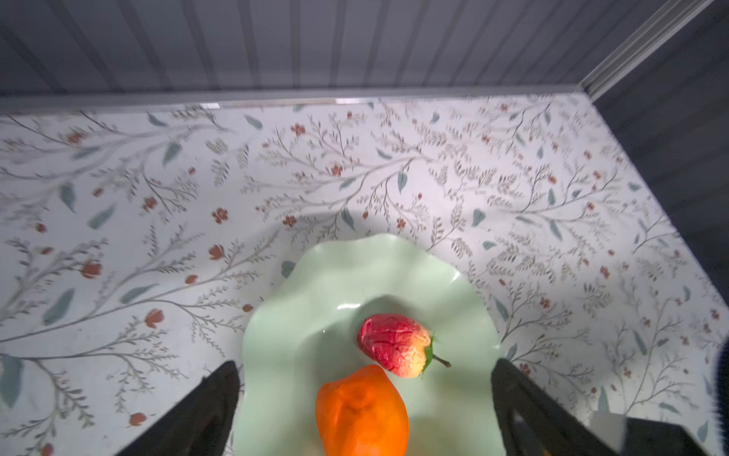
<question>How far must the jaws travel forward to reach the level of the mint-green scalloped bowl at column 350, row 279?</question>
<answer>approx. 147 millimeters</answer>
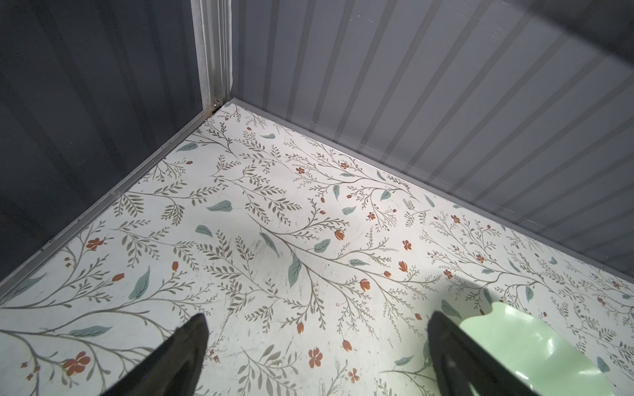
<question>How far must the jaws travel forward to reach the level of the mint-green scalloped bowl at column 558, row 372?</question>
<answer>approx. 85 millimeters</answer>
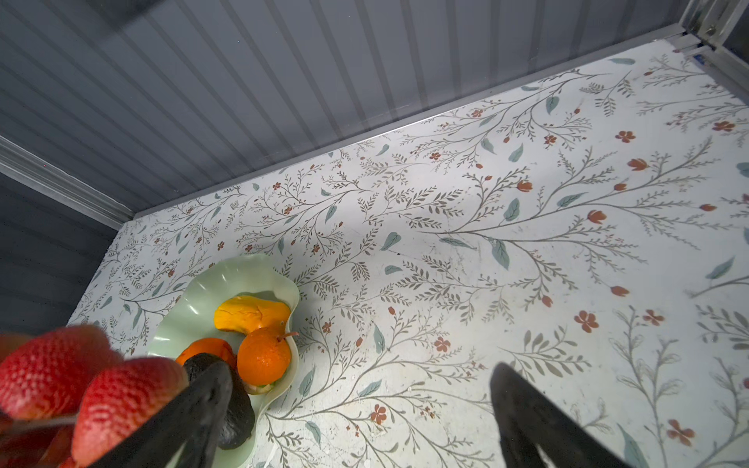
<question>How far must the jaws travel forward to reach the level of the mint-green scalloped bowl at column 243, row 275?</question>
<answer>approx. 237 millimeters</answer>
